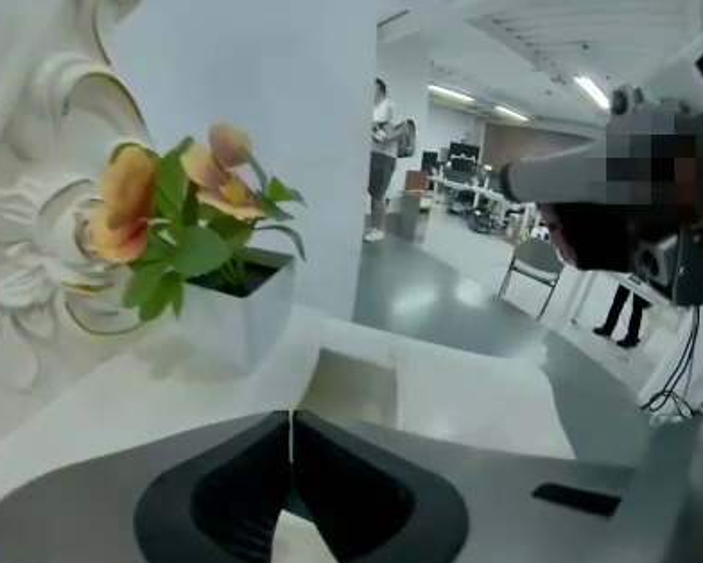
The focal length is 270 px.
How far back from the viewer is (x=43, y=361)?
94mm

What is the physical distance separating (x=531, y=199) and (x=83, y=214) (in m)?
0.24

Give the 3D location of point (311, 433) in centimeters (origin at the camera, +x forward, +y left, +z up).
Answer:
(9.1, 1.3, -5.6)

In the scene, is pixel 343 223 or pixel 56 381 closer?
pixel 56 381

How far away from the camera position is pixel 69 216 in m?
0.09

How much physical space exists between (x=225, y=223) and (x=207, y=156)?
0.04 meters

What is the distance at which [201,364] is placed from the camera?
0.539 ft

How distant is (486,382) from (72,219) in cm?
41.8

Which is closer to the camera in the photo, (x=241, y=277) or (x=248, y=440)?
(x=248, y=440)

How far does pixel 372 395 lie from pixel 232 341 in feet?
0.46

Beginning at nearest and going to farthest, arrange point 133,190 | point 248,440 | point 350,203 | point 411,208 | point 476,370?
1. point 248,440
2. point 133,190
3. point 476,370
4. point 350,203
5. point 411,208

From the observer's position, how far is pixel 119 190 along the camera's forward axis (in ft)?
0.31

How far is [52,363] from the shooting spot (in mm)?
100

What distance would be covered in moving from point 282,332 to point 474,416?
22.5 centimetres

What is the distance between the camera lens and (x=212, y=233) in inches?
3.85

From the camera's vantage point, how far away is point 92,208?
10.2 centimetres

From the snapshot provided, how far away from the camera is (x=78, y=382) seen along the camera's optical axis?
0.12 meters

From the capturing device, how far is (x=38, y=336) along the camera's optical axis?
0.296ft

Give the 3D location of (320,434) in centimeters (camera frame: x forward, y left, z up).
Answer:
(8.8, 0.9, -5.4)

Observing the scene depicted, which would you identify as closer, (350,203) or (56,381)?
(56,381)

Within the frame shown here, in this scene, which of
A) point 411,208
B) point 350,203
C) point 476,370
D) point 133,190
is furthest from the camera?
point 411,208

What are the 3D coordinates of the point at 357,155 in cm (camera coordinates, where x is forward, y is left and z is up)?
(54.2, -2.0, 26.3)

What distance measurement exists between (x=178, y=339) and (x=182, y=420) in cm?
6.8
